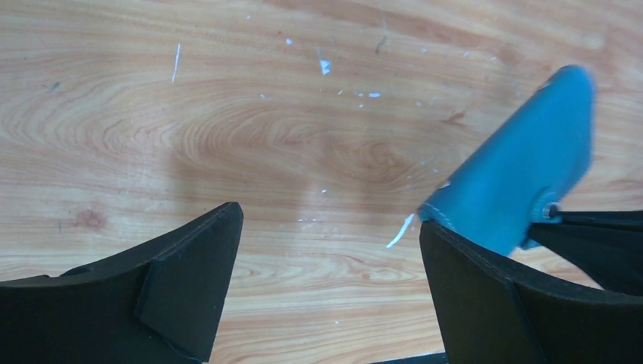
the card holder seen at (523, 178) left/right of gripper: right
axial distance tip to the card holder seen at (523, 178) (cm): 2.4
